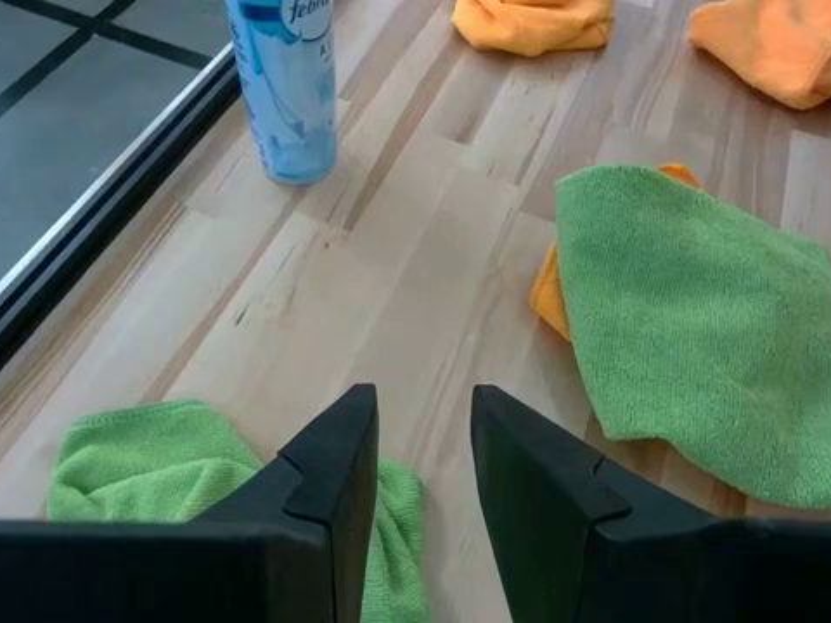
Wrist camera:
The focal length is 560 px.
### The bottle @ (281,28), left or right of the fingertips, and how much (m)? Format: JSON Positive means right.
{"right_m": -0.063}

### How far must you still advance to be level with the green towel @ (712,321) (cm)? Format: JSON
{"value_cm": 17.4}

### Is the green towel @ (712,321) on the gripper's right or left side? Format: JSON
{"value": "right"}

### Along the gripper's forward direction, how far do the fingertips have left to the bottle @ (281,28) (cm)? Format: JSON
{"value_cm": 23.1}

